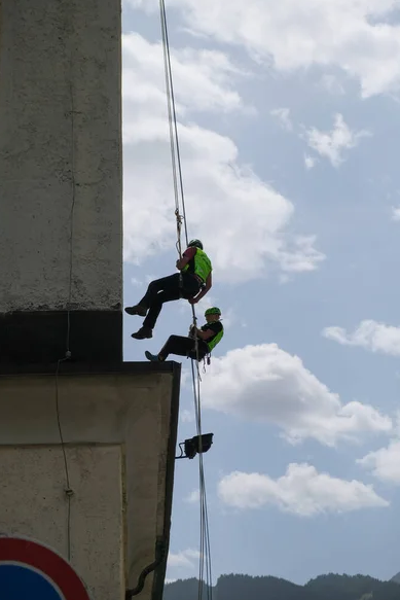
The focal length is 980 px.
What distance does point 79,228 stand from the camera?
8154 mm

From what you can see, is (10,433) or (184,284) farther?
(184,284)

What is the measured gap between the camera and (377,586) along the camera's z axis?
3046 inches

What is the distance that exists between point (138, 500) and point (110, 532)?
4.36 feet

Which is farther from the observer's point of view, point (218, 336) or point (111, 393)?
point (218, 336)

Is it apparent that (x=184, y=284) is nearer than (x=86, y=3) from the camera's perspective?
No

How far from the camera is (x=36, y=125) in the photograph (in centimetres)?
851

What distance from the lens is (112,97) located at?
28.5ft

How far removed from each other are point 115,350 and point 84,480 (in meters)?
1.16

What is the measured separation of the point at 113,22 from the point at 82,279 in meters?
2.60

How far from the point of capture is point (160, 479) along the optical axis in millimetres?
8283

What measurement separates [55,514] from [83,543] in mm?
298

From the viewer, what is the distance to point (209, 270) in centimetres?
1174

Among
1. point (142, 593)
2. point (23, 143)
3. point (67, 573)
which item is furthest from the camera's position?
point (142, 593)

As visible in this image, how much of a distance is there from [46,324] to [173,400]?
1190mm

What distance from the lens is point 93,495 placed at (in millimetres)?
7114

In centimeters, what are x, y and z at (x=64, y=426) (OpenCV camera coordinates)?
(-102, 95, 741)

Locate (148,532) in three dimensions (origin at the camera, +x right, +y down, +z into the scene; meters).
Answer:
(-0.46, 2.07, 8.76)

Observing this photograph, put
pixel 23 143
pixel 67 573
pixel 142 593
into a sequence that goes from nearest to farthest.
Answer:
pixel 67 573 → pixel 23 143 → pixel 142 593

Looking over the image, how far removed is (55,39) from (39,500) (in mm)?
4189

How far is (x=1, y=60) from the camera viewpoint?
8.78 meters

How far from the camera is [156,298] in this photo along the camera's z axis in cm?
1102

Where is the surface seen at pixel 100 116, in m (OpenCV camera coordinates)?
(-0.87, -1.60, 8.60)
